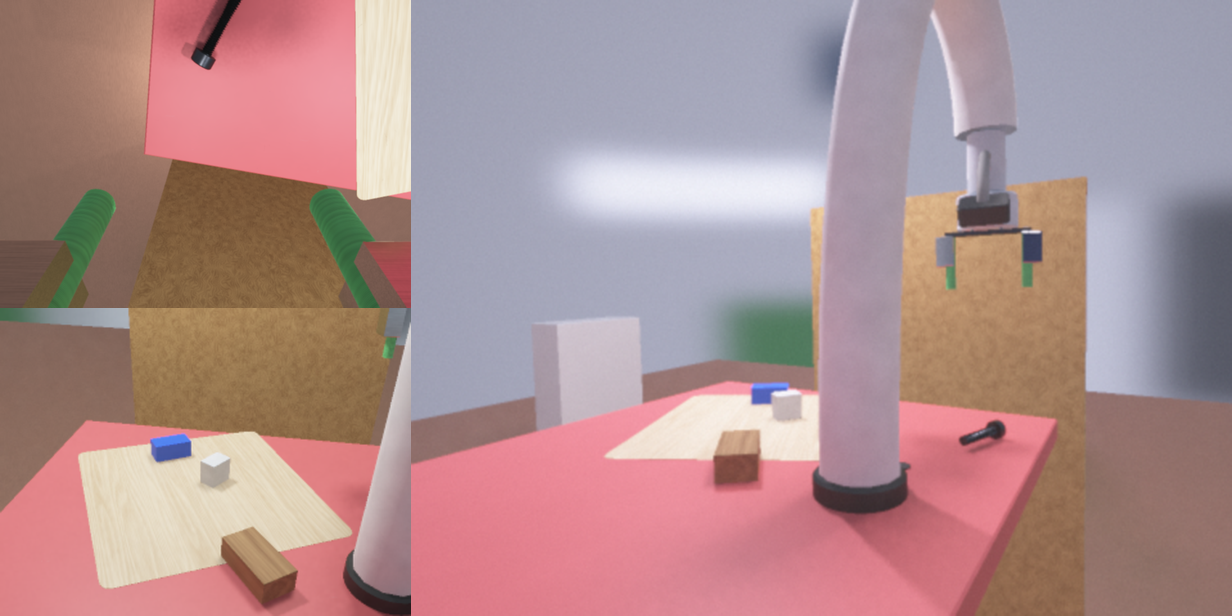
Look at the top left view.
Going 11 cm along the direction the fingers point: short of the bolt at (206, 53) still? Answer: Yes.
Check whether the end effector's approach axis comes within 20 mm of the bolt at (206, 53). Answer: No.
